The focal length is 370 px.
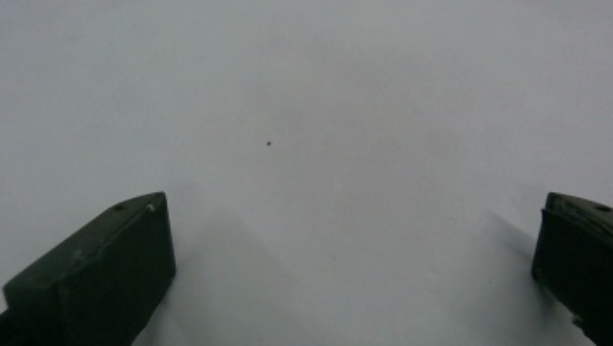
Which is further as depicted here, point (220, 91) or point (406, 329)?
point (220, 91)

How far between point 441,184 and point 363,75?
0.046 meters

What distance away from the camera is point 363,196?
10.5cm

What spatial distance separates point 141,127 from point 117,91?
0.059 feet

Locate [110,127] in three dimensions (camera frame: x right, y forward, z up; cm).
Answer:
(-6.2, 11.9, 1.4)

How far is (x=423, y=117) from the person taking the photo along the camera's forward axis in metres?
0.117

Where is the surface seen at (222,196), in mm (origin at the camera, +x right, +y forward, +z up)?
(-24, 106, -7)

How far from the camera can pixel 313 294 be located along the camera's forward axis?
9.3cm

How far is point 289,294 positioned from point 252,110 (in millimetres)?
59

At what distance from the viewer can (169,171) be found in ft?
0.364

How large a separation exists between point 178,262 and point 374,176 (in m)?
0.059

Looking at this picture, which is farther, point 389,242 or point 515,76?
point 515,76

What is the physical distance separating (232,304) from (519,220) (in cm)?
8.1

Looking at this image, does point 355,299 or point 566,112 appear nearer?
point 355,299

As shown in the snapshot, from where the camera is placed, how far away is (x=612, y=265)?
2.43 inches

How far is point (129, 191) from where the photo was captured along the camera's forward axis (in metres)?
0.108

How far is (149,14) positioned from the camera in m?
0.142

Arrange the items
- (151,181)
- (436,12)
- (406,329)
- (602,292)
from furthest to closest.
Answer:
(436,12) → (151,181) → (406,329) → (602,292)

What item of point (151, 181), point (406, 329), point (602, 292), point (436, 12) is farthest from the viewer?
point (436, 12)

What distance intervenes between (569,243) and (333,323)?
0.180 feet

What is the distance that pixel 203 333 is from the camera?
0.090 m

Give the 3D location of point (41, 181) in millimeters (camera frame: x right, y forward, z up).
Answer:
(-78, 111, -3)

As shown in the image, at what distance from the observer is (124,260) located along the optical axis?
0.068 meters
